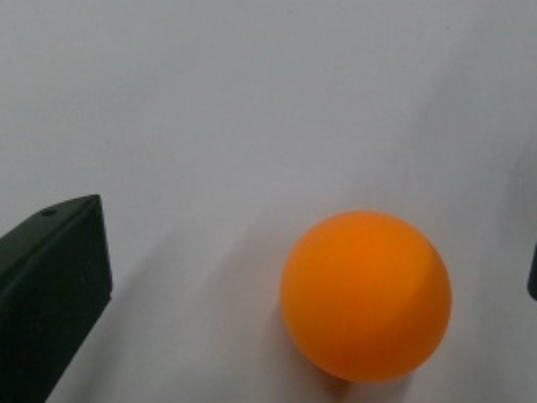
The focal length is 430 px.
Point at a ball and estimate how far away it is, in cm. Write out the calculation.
Location: (366, 295)
Edge pixels: (338, 214), (392, 378)
Size in the image = sqrt((392 - 338)**2 + (378 - 214)**2) = 173 px
True size ~ 3.8 cm
Depth = focal length * true size / size in the image = 430 * 3.8 / 173 = 9.4 cm
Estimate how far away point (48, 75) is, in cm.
14.5
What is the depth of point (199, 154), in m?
0.140
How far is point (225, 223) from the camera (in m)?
0.129
